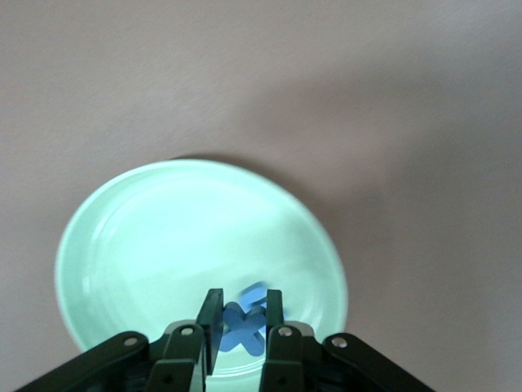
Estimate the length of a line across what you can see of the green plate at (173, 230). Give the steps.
True size ≈ 18.4 cm
Edges: (57, 257), (333, 247)
Size in pixels = sqrt((333 - 57)^2 + (257 - 247)^2) = 276 px
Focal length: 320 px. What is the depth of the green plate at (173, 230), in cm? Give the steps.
Distance from the camera = focal length * true size / size in pixels = 320 * 18.4 / 276 = 21.3 cm
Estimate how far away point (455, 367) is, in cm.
24.6
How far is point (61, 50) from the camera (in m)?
0.201
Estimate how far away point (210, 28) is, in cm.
19.1
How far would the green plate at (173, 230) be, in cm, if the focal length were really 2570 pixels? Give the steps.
Distance from the camera = focal length * true size / size in pixels = 2570 * 18.4 / 276 = 171.3 cm
